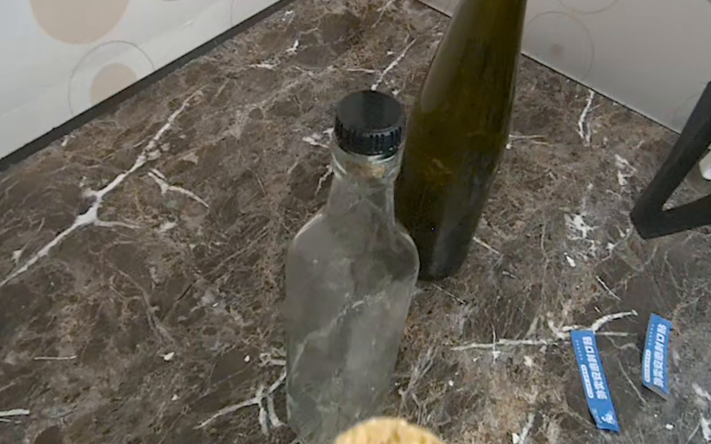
Of the pair point (254, 229) and point (367, 221), the one farther out is point (254, 229).
The nearer to the camera, of point (251, 299) and point (273, 33), is point (251, 299).
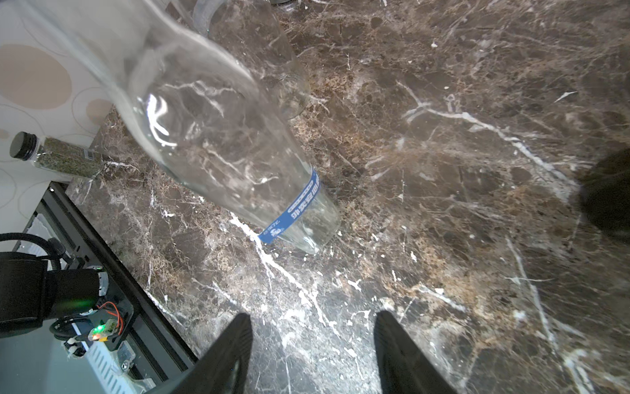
Of the pair point (92, 185) and point (227, 262), the one farther out is point (92, 185).
The nearer to the camera, of point (477, 277) and point (236, 239), is point (477, 277).
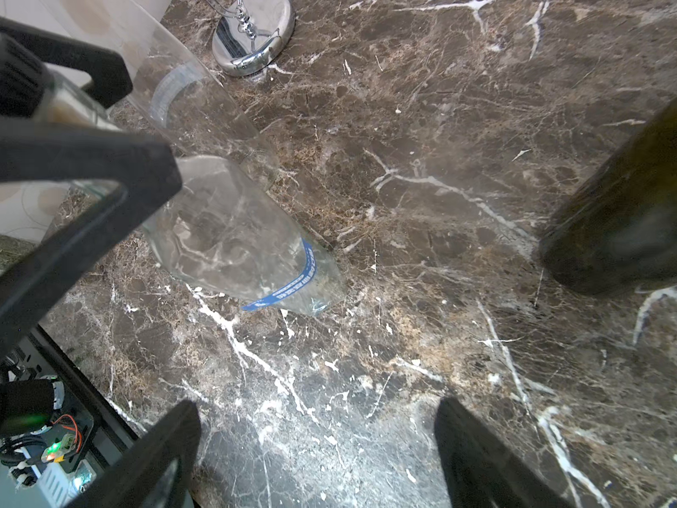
Of the pair point (387, 64) and point (503, 236), the one farther out is point (387, 64).
The nearer to the camera, of point (586, 224) and point (47, 429), is point (586, 224).
